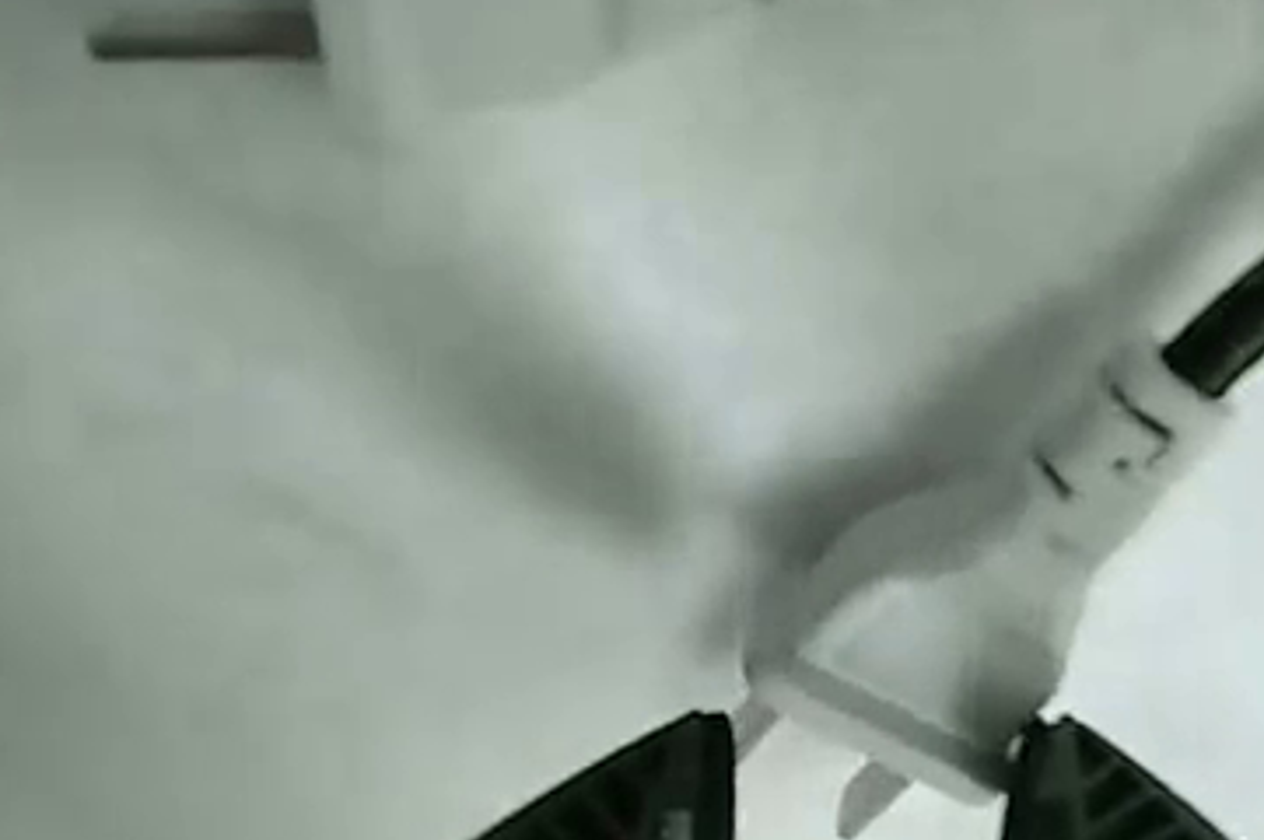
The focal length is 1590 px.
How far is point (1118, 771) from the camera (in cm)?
11.6
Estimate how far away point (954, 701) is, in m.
0.12
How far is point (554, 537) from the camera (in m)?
0.13
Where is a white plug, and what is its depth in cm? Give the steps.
Position in the image: (978, 551)
Edge pixels: (841, 740), (1170, 372)
Size in the image = sqrt((1170 - 841)^2 + (740 - 372)^2) = 494 px
Real size: about 3.6 cm
Distance from the camera = focal length * real size / size in the image = 1590 * 3.6 / 494 = 11.6 cm
